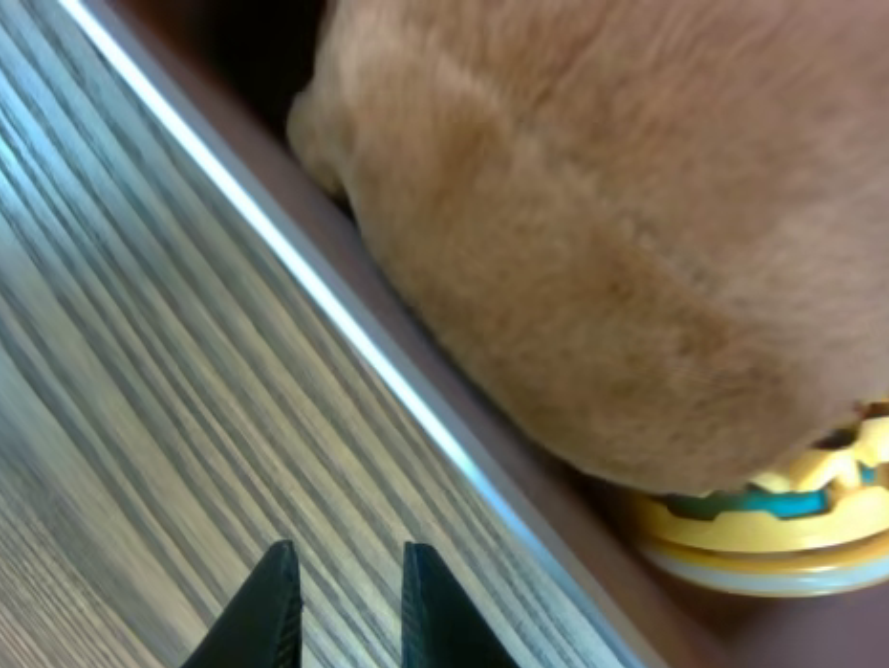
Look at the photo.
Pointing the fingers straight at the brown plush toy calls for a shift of 3.1 centimetres right and 6.0 centimetres up.
